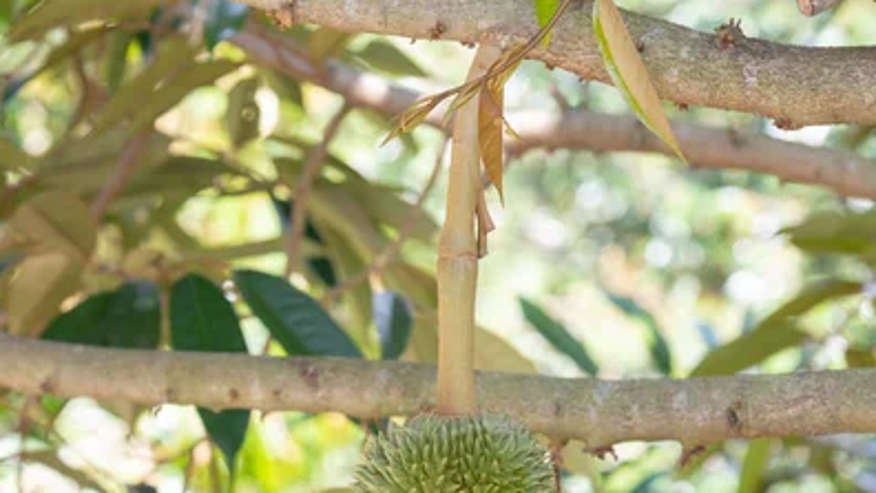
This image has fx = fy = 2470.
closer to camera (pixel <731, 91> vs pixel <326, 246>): Pixel <731, 91>.
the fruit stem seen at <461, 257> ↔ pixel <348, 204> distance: 71 centimetres.
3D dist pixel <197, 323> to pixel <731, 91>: 53 centimetres.
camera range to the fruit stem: 113 centimetres.
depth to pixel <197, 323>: 157 centimetres.
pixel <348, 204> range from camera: 184 centimetres.
